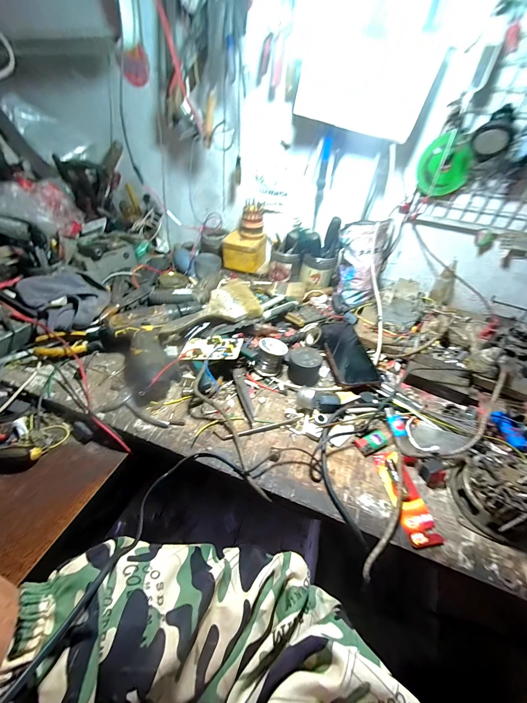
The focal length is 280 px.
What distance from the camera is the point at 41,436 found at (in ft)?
1.420

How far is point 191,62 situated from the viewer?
54.3 cm

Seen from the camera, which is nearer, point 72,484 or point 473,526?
point 473,526

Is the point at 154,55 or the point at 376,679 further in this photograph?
the point at 154,55

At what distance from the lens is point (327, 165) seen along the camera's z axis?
1.892 feet

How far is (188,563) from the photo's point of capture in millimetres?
271

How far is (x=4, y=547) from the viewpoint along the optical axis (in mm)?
335

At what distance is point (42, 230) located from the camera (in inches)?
22.79

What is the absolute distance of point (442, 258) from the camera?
638 millimetres

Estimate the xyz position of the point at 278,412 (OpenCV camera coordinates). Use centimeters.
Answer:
(2.5, 10.3, 46.3)

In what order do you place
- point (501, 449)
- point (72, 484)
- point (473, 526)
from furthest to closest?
point (501, 449), point (72, 484), point (473, 526)

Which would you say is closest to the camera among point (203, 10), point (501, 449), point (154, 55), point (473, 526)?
point (473, 526)

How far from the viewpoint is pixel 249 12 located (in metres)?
0.473

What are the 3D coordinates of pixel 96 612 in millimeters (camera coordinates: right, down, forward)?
(-117, 183, 193)

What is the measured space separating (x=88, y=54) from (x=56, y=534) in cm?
87.5

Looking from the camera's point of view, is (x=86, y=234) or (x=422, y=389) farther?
(x=86, y=234)

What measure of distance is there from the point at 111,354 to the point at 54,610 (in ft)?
1.347

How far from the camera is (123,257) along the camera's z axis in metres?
0.694

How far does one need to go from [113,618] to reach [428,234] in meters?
0.813

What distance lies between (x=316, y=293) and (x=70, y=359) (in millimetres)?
546

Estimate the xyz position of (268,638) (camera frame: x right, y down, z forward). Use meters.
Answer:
(0.004, 0.252, 0.242)

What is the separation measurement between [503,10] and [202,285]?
63.5 cm

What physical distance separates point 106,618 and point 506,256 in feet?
2.741
